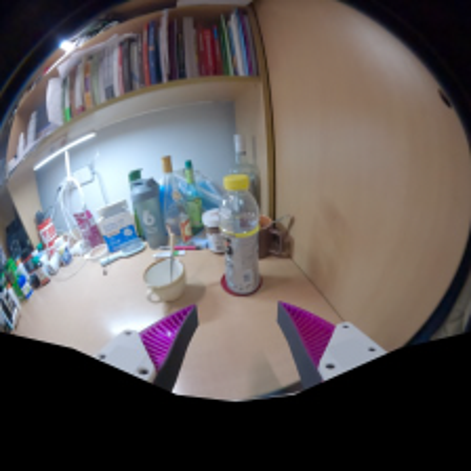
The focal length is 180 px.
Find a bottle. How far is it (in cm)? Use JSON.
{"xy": [238, 209], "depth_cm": 30.1}
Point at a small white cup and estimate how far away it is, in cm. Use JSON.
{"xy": [156, 276], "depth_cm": 39.0}
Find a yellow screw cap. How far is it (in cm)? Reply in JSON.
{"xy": [238, 181], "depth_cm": 29.3}
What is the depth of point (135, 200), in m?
0.47
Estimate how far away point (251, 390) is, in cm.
19.8
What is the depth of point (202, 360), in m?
0.25
